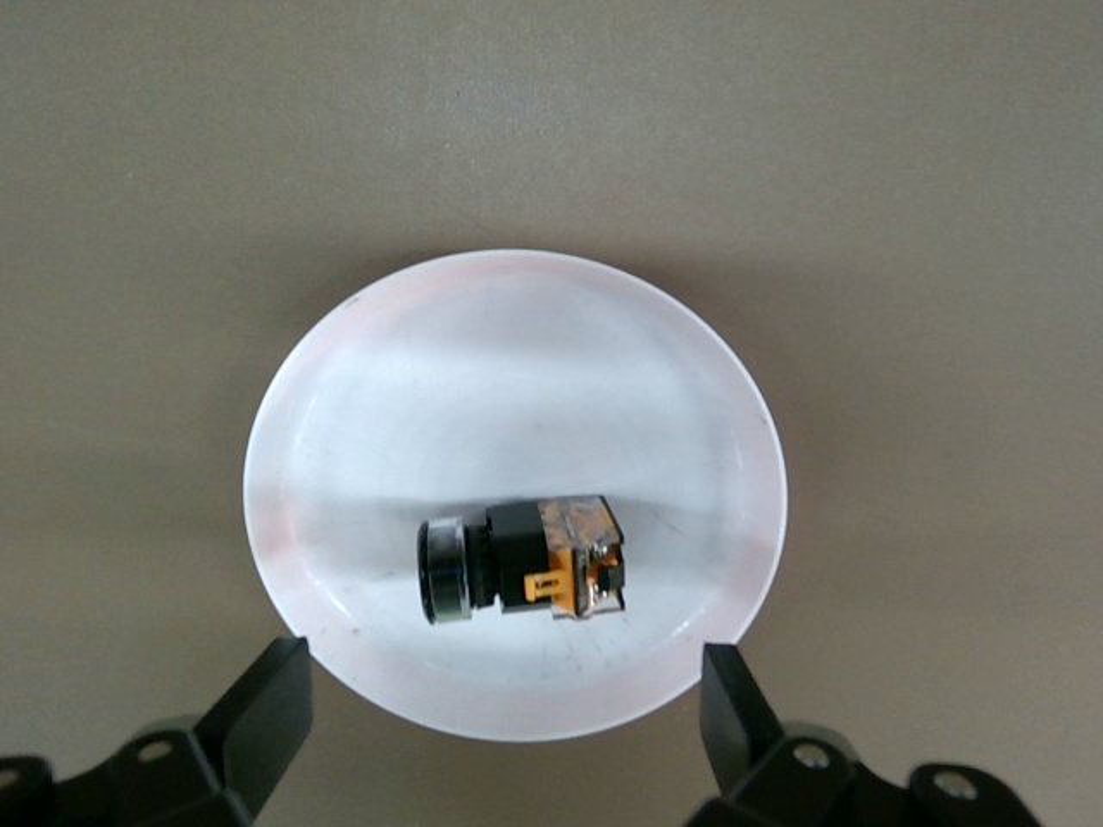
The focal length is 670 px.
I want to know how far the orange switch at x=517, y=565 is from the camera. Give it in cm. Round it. 21 cm
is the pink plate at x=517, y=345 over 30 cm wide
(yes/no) no
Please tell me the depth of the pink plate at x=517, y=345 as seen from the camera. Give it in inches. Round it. 9 in
